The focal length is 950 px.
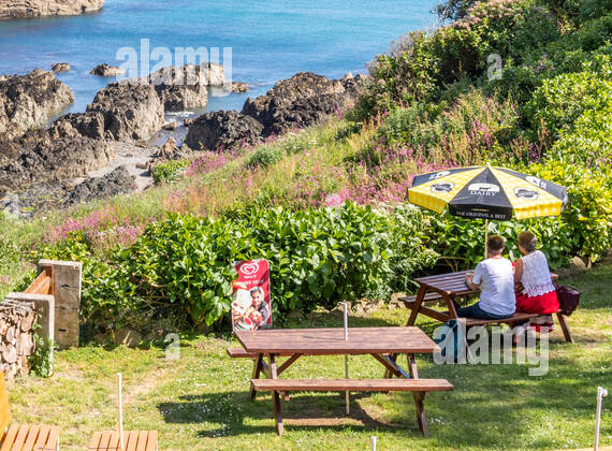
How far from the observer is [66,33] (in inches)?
2340

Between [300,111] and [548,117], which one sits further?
[300,111]

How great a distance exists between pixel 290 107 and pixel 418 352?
83.7 feet

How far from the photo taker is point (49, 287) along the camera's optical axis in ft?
37.2

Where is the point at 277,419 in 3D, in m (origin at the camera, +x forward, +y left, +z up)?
(9.00, 0.28, -1.77)

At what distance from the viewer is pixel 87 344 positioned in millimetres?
11495

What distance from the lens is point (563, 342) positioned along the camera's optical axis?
442 inches

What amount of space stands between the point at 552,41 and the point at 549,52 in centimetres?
149

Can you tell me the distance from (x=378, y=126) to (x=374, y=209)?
30.3 ft

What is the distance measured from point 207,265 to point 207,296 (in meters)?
0.40

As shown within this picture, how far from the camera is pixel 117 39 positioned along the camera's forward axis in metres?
58.1

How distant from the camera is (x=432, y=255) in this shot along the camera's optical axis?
12.7 meters

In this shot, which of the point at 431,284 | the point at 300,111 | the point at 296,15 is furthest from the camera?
the point at 296,15

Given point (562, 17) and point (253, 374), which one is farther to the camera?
point (562, 17)

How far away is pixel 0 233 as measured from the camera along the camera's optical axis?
2028 centimetres

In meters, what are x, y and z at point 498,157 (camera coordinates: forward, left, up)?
(15.47, -3.00, 1.10)

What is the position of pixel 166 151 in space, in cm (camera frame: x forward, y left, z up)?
(3143, 465, 245)

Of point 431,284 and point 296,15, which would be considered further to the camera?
point 296,15

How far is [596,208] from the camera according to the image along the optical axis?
43.3ft

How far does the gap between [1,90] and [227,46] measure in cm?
2097

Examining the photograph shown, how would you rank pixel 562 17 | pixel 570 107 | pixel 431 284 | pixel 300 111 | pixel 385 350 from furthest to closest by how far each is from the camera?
1. pixel 300 111
2. pixel 562 17
3. pixel 570 107
4. pixel 431 284
5. pixel 385 350

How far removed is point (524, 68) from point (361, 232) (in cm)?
1013

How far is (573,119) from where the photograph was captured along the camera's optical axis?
16.2 metres
